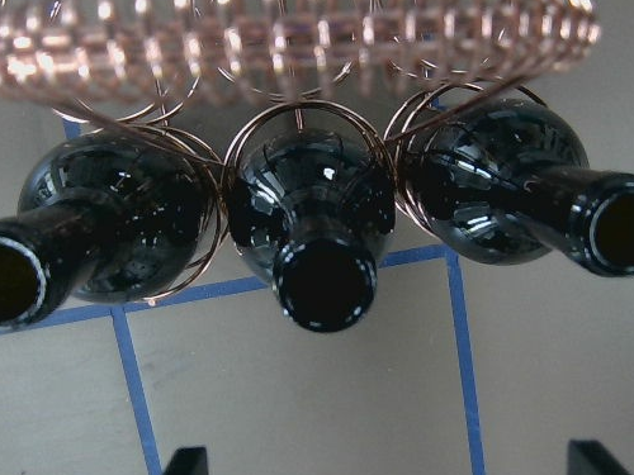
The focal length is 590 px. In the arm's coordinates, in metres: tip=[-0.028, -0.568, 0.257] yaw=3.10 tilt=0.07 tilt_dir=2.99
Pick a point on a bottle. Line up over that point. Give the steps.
Bottle: at (104, 229)
Spot straight below the gripper: (332, 278)
Gap right in the picture ≈ -0.084 m
Gap up in the picture ≈ 0.059 m
Picture right, in the arm's axes = (cos(yaw), sin(yaw)) = (cos(3.10), sin(3.10)) = (-0.999, 0.042)
Picture up, in the arm's axes = (-sin(yaw), cos(yaw)) = (-0.042, -0.999)
Move = gap right * picture right + gap up * picture up = -0.084 * (-0.999, 0.042) + 0.059 * (-0.042, -0.999) = (0.081, -0.062) m
Target = tip + move = (-0.028, -0.568) + (0.081, -0.062) = (0.053, -0.630) m
Length of the move = sqrt(0.081^2 + (-0.062)^2) = 0.102 m
Lined up before the move (within 0.02 m)? 0.102 >= 0.02, so no
